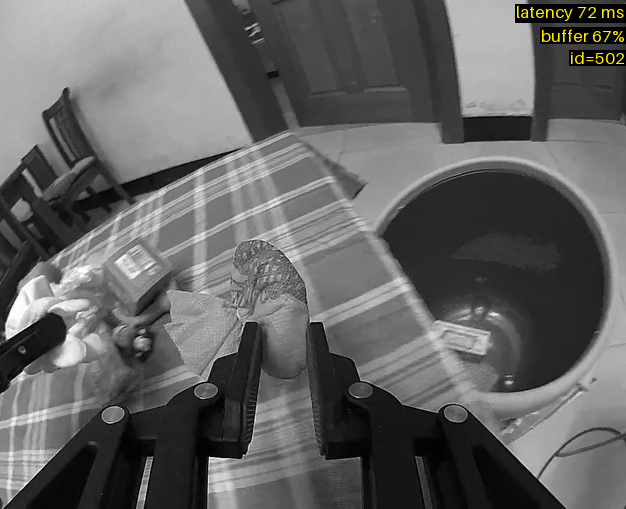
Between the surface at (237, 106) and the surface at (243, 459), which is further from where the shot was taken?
surface at (237, 106)
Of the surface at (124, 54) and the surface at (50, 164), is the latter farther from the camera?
Yes
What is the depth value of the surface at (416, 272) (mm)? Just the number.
369
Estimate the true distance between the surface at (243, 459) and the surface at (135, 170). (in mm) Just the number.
1965
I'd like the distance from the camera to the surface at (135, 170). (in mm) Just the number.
1663
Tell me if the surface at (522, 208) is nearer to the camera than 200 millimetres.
No
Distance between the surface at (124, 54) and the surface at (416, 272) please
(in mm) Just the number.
1597
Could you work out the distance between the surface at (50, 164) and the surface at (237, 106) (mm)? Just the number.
1617
